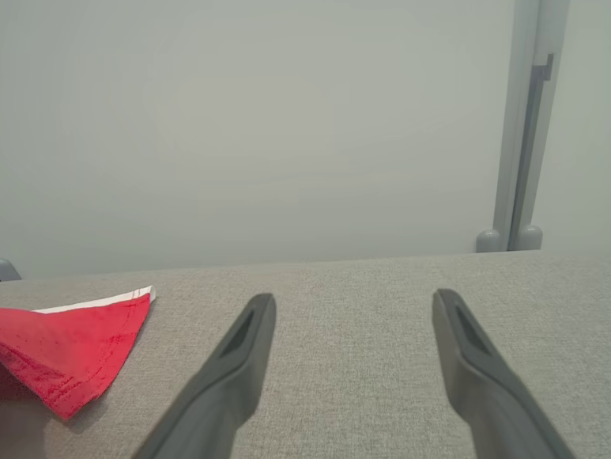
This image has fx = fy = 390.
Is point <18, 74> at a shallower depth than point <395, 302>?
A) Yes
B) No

B

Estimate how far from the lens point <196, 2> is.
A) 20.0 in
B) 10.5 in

A

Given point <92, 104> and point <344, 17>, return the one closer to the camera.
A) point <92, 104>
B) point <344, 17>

B

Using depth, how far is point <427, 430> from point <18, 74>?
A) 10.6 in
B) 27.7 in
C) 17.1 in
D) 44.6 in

B

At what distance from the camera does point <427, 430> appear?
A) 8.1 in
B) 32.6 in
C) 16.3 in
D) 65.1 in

A

